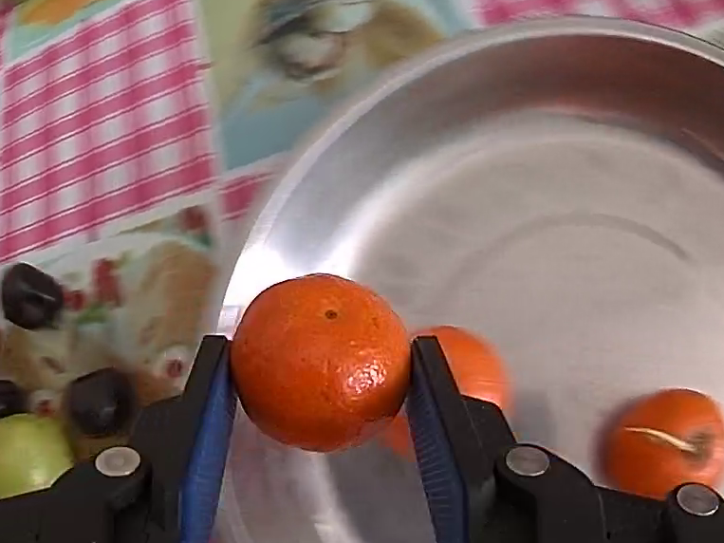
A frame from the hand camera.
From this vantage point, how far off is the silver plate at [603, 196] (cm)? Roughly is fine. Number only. 19
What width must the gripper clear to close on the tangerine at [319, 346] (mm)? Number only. 35
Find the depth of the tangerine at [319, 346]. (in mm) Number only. 106
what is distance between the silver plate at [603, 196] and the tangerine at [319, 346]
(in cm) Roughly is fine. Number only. 13
